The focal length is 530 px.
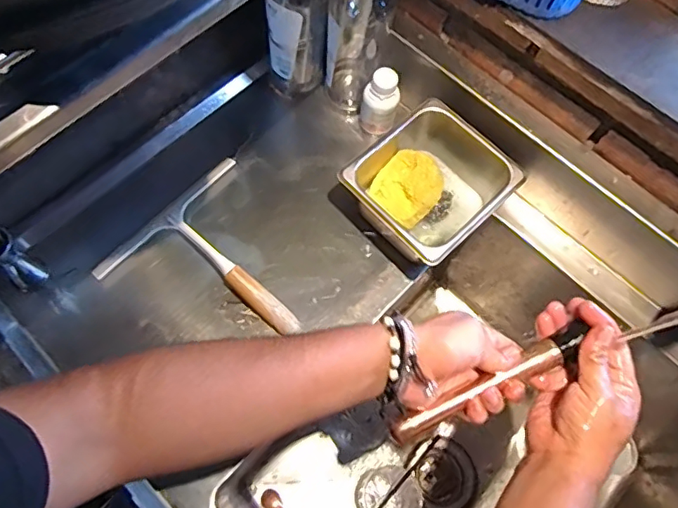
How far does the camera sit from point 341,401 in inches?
16.82

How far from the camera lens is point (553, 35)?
54.3 centimetres

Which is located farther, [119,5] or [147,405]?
[147,405]

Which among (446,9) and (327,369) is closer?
(327,369)

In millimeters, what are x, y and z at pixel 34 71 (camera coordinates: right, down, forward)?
(-172, -103, 292)

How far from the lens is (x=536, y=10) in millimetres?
539

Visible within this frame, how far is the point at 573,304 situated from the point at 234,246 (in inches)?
15.91

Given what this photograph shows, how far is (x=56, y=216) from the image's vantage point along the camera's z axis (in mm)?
674

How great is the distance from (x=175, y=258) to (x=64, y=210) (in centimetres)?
15.8

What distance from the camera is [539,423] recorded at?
48.5 centimetres

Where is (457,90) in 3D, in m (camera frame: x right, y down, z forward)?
(0.166, -0.230, 0.739)

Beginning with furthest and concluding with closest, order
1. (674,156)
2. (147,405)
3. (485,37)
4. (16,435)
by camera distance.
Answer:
1. (485,37)
2. (674,156)
3. (147,405)
4. (16,435)

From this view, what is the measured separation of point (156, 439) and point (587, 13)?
57.3cm

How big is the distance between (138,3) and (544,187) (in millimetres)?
576

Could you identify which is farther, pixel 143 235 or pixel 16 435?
pixel 143 235

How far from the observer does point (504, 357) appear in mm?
481

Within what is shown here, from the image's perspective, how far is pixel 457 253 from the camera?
0.872m

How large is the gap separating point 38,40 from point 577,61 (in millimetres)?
501

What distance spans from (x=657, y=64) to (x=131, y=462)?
23.21 inches

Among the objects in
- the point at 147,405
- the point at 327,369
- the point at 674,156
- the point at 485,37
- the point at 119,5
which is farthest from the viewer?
the point at 485,37

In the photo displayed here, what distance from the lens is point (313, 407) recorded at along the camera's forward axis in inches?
16.32

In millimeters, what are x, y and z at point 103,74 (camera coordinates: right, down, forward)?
(-136, -104, 300)

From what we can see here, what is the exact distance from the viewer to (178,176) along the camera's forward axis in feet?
2.328
